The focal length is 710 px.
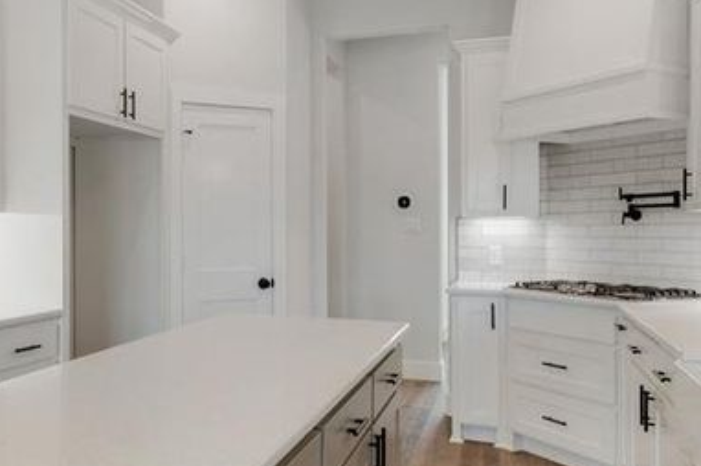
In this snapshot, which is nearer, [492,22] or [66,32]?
[66,32]

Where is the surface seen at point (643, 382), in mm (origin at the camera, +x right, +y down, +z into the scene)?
(1129, 589, 3025)

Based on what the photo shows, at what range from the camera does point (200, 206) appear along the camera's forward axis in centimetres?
428

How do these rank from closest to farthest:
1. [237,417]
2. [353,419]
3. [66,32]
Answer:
[237,417] < [353,419] < [66,32]

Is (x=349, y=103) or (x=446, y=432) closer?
(x=446, y=432)

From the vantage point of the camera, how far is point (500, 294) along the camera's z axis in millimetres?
4252

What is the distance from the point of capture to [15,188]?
3.09m

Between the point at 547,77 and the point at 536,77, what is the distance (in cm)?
8

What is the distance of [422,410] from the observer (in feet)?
17.0

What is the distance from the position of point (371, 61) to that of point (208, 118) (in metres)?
2.17

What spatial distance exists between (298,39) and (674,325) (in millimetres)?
3150

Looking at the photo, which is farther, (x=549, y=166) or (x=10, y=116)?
(x=549, y=166)

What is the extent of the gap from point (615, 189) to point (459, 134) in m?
0.94

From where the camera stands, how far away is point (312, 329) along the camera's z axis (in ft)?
8.05

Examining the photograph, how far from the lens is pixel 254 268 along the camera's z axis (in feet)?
14.8

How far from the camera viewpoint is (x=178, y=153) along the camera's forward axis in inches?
164

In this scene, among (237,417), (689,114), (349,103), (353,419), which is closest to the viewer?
(237,417)

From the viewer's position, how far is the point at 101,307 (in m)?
4.04

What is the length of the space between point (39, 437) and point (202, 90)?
11.1 feet

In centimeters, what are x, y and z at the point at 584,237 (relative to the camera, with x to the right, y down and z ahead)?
(138, 2, 457)

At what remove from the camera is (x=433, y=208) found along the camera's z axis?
599 cm

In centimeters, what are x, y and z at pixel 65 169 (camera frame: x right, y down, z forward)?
(-129, -29, 303)

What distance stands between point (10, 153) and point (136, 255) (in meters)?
1.07
